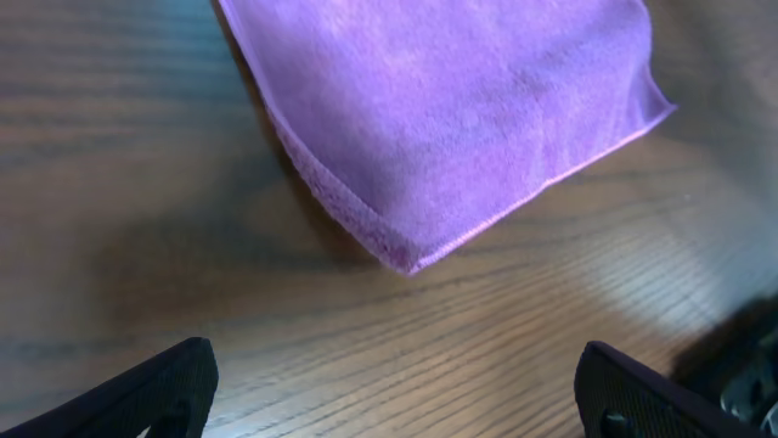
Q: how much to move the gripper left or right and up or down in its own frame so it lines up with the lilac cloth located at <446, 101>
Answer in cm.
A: 2.8 cm to the right; 3.8 cm up
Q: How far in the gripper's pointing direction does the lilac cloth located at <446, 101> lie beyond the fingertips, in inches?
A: 5.4 in
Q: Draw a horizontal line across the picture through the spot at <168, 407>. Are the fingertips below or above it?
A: above
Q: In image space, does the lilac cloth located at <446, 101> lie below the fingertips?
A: no
